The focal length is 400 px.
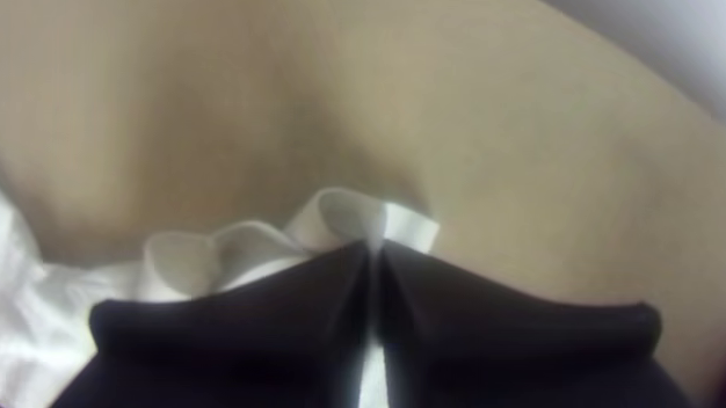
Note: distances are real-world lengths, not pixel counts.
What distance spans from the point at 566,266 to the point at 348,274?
0.08 meters

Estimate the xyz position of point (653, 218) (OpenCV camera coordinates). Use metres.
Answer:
(0.109, 0.010, 0.122)

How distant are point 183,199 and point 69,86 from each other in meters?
0.09

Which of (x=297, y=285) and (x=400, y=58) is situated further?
(x=400, y=58)

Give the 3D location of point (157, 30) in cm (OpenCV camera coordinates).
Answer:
(-8.6, -6.8, 13.7)

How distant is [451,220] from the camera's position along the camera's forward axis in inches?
4.97

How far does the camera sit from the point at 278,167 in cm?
13.0

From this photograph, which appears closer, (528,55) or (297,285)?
(297,285)

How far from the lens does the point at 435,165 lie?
128mm

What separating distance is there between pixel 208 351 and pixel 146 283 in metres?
0.10

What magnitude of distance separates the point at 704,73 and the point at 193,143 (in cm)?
32.3

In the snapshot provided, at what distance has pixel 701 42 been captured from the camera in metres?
0.19

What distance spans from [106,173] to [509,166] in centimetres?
15.0

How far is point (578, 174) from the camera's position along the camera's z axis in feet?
0.41

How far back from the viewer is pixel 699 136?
4.83 inches

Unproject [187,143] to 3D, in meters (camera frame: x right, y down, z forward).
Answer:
(-0.063, -0.020, 0.132)

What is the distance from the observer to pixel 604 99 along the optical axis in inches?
4.96

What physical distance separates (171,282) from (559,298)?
0.13m

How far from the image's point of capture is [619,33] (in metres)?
0.21

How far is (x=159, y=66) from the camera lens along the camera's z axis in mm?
135

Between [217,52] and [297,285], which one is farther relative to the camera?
[217,52]
